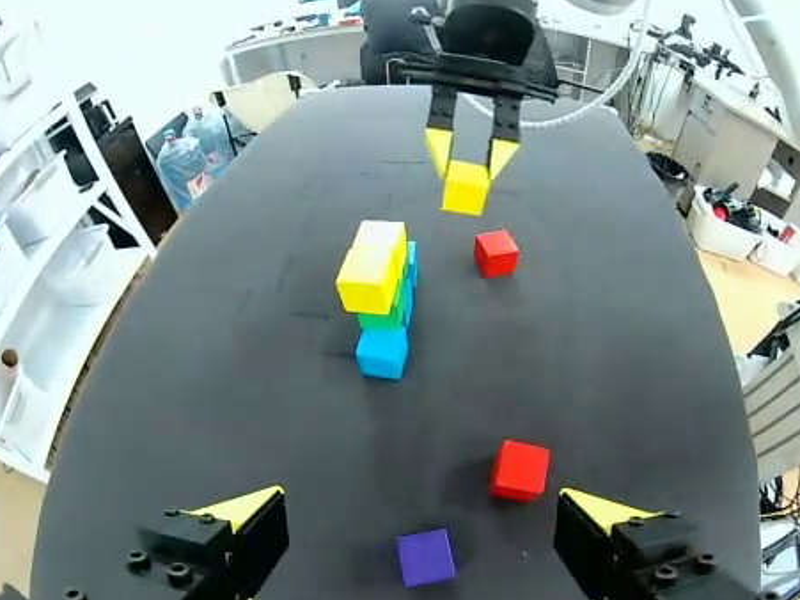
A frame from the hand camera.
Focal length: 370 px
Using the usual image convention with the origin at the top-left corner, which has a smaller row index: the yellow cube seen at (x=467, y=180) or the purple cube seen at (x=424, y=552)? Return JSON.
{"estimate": "the yellow cube"}
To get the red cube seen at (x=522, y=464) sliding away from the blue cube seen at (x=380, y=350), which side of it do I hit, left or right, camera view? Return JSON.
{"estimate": "left"}
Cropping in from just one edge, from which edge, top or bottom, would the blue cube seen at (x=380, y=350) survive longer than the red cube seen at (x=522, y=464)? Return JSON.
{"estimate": "bottom"}
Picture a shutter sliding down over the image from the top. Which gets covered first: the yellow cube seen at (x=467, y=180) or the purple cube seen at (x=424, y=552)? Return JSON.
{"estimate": "the yellow cube"}
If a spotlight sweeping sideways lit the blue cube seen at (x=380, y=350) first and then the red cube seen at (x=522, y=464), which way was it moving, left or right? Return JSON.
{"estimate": "right"}
